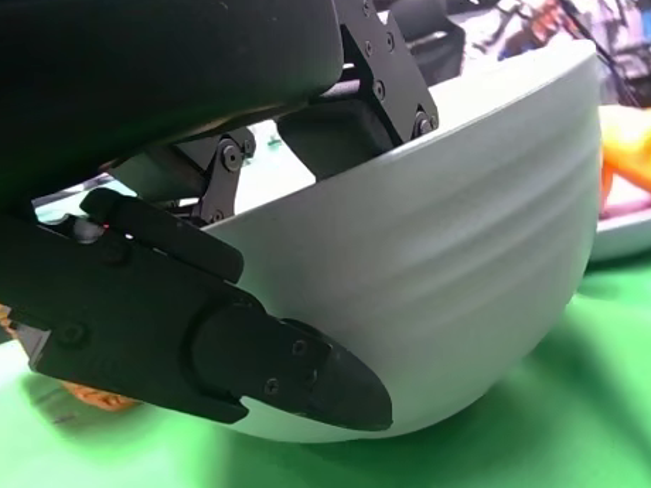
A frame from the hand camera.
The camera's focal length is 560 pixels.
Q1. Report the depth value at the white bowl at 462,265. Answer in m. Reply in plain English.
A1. Along the camera's viewing axis, the white bowl at 462,265 is 0.156 m out.

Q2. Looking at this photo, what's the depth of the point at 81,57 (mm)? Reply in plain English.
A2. Along the camera's viewing axis, the point at 81,57 is 75 mm out.

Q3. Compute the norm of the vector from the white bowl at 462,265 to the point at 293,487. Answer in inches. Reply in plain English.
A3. The distance separating the white bowl at 462,265 and the point at 293,487 is roughly 4.0 in.

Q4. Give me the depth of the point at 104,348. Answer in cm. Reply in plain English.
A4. The camera is separated from the point at 104,348 by 10.3 cm.

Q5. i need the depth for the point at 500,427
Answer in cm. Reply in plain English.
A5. The depth of the point at 500,427 is 18.8 cm.

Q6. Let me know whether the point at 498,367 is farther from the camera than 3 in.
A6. yep

